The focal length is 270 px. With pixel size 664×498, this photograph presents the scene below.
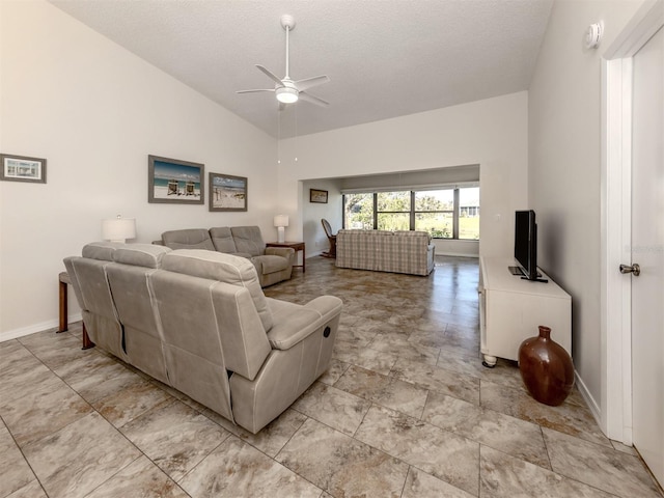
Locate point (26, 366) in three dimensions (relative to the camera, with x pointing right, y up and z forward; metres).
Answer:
(-2.39, -0.92, 2.12)

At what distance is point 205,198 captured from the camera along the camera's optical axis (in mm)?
4816

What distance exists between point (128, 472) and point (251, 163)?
5338 mm

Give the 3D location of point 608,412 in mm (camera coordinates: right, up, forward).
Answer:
(1398, -826, 1375)

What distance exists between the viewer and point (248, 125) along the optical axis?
18.1ft

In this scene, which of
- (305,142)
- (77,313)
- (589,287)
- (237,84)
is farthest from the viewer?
(305,142)

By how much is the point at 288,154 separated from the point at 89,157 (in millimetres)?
3783

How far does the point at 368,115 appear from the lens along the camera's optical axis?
509 cm

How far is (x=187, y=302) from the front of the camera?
1.31m

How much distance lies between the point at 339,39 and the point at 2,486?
14.2ft

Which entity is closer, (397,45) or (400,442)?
(400,442)

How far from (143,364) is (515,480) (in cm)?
215

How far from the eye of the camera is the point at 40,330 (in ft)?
9.39

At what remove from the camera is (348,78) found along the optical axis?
3990 mm

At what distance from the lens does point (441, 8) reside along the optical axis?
2750mm

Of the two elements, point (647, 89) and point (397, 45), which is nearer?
point (647, 89)

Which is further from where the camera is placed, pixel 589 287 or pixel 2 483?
pixel 589 287

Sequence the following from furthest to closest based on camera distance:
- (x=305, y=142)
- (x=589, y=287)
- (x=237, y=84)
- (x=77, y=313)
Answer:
(x=305, y=142) > (x=237, y=84) > (x=77, y=313) > (x=589, y=287)

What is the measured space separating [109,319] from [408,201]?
26.0ft

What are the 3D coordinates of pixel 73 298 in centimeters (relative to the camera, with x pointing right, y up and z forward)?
(-297, -57, 312)

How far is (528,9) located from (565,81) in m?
1.21

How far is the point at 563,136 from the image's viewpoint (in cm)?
218

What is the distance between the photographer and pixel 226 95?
15.0 ft
